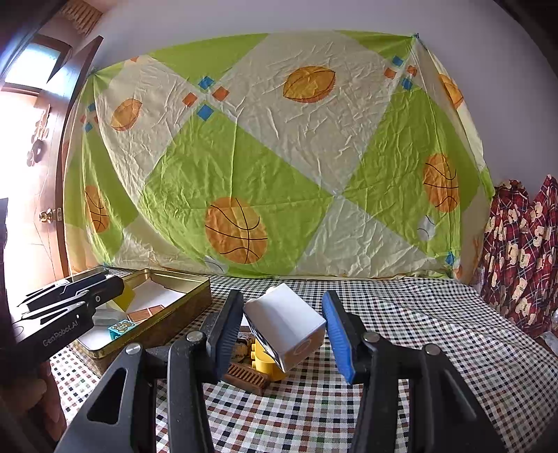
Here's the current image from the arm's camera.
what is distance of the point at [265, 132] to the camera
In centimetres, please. Around 45.6 cm
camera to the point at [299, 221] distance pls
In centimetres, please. Around 48.4 cm
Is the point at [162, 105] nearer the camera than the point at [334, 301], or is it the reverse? The point at [334, 301]
